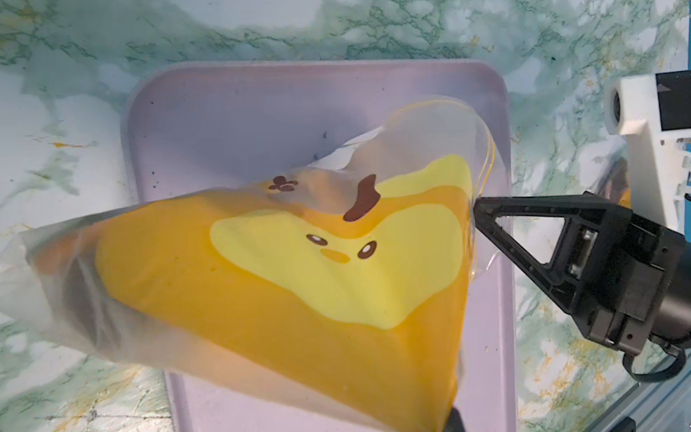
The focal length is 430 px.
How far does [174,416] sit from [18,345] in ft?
0.28

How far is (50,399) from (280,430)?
130 mm

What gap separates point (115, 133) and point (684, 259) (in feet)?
1.03

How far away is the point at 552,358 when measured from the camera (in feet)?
1.46

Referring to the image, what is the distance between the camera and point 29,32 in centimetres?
22.6

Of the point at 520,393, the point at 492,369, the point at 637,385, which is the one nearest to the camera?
the point at 492,369

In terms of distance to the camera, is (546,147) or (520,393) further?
(520,393)

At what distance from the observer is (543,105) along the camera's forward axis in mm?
380

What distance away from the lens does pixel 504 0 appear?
1.118 feet

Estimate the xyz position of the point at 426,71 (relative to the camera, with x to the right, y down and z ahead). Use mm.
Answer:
(64, -104, 316)

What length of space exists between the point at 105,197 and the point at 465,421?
0.34 metres

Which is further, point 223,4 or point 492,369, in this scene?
point 492,369

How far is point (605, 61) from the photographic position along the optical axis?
1.353 ft

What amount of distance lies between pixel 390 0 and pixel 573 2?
0.21m

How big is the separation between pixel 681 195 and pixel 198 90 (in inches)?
11.31

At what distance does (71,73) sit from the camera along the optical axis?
235 millimetres

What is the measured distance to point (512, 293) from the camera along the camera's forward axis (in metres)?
0.39

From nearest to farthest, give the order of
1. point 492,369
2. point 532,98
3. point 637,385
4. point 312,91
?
point 312,91 < point 532,98 < point 492,369 < point 637,385

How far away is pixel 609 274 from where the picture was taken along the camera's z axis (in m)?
0.22

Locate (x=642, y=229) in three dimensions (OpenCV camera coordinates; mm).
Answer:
(164, 8, 212)

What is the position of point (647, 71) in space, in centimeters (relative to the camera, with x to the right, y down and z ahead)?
(36.3, -16.3, 45.0)

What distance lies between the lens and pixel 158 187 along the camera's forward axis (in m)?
0.26

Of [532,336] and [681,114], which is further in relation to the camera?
[532,336]
